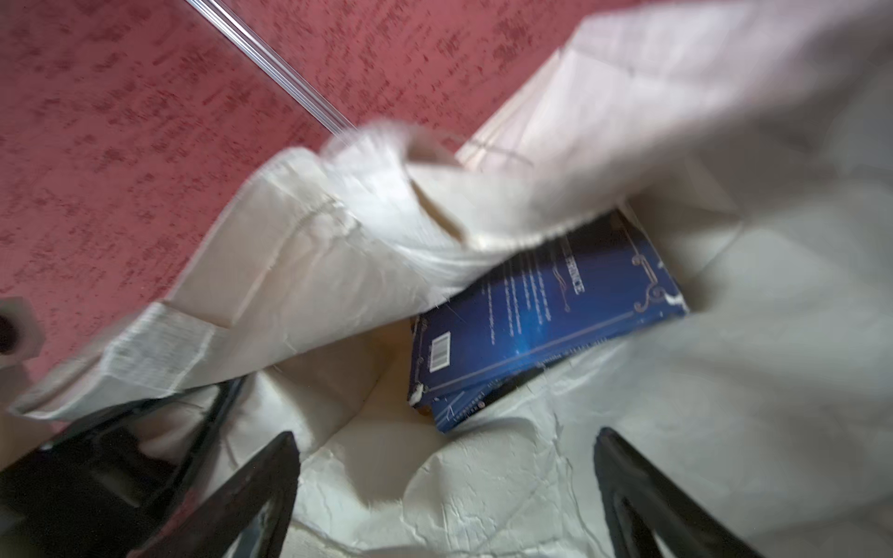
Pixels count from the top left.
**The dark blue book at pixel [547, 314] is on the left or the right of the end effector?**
right

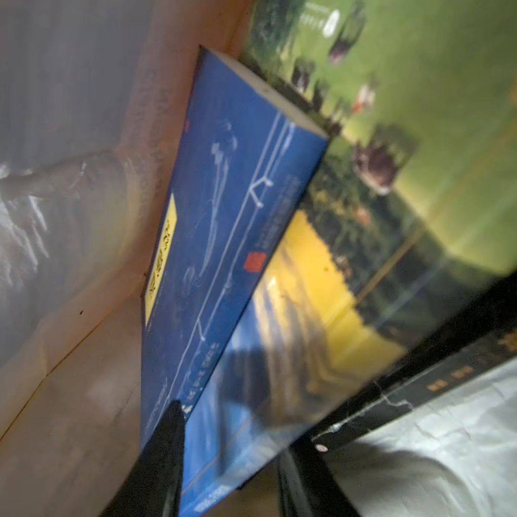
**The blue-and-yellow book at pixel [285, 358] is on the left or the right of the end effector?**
right

